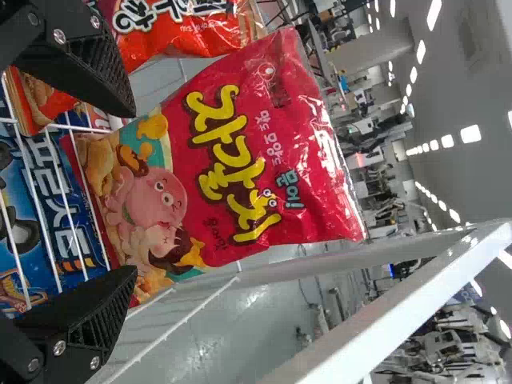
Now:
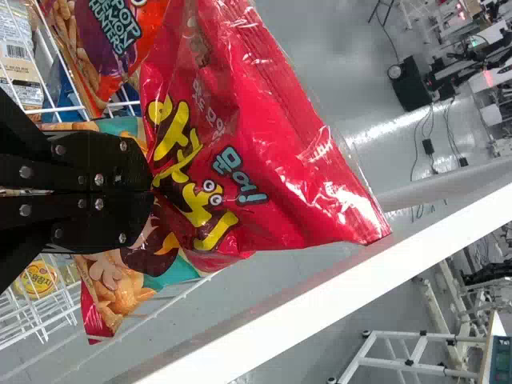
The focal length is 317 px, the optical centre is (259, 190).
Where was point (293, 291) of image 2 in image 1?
[327, 346]
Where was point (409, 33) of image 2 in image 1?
hidden
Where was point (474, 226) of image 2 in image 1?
[448, 286]
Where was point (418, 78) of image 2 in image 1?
hidden
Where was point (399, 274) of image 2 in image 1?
[407, 328]
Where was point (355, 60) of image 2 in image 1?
hidden
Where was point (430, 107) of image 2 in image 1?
hidden
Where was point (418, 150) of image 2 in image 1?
hidden
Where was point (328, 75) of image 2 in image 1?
hidden
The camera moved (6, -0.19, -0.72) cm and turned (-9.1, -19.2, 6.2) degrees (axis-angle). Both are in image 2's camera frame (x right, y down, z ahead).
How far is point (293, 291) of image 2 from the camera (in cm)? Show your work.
In image 1: (327, 346)
Lens distortion: small
Without the rotation = (327, 346) rotated by (9.1, 19.2, -6.2) degrees = (459, 290)
Parallax in x = 459 − 293 = 166 px
Pixels from centre = 459 − 259 = 200 px
Depth = (focal length × move right − pixels from centre × move ahead) ÷ parallax = (317 × 6 − 200 × (-0.72)) ÷ 166 = (1902 − (-144)) ÷ 166 = 2046 ÷ 166 = 12.3 cm
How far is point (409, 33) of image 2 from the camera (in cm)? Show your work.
In image 1: hidden, so can't triangulate
Depth by eye ≈ 428.0 cm
